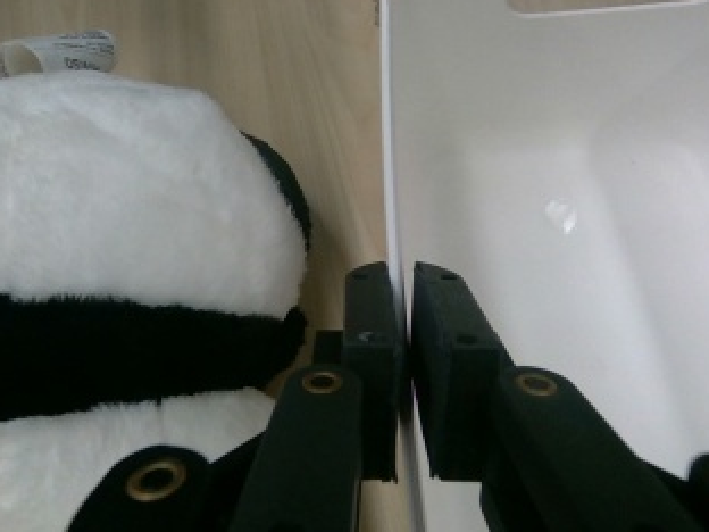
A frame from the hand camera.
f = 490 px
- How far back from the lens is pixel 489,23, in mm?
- 204 mm
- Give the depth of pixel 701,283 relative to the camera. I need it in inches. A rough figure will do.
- 9 in
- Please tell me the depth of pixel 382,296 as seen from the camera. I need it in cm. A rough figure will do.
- 9 cm
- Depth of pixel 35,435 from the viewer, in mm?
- 128 mm
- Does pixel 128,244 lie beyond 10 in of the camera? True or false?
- false
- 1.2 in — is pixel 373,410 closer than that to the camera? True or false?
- false
